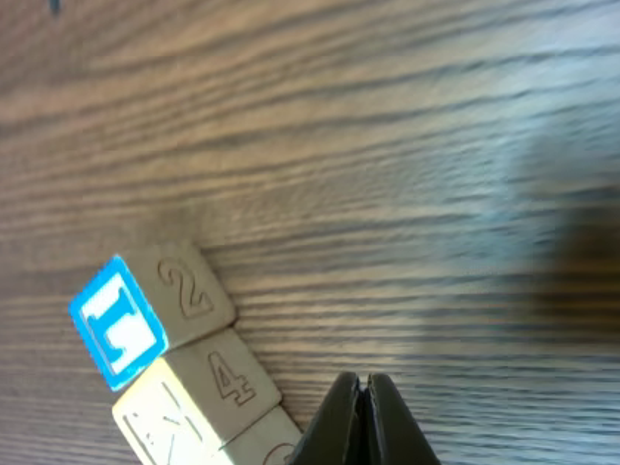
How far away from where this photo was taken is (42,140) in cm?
19.9

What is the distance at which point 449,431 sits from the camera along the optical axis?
0.13 m

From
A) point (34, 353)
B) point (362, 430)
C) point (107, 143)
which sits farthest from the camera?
point (34, 353)

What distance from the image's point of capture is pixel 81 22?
18.2 centimetres

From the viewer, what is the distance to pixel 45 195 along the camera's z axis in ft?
0.66

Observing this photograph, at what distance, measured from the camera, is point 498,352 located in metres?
0.12

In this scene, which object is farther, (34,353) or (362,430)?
(34,353)

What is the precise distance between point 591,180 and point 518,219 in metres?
0.02

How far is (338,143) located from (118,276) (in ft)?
0.24

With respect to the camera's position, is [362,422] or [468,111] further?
[468,111]

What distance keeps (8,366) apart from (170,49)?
0.16 metres

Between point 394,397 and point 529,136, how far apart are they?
7.2 centimetres

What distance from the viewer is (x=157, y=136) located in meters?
0.17

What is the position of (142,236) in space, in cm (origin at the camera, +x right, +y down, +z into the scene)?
(-5.9, 0.2, 17.8)

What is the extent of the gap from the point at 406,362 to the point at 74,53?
0.16 metres

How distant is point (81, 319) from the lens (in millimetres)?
149

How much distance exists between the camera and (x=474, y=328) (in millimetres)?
123

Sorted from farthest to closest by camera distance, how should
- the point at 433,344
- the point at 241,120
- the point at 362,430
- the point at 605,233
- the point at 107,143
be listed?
the point at 107,143, the point at 241,120, the point at 433,344, the point at 605,233, the point at 362,430

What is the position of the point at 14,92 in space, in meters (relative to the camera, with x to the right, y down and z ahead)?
(-0.118, -0.057, 0.205)

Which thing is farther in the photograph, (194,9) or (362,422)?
(194,9)

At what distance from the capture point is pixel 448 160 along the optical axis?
0.12 meters

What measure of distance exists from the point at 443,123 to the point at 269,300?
0.08 m

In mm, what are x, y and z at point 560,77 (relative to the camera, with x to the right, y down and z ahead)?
(59, -37, 107)
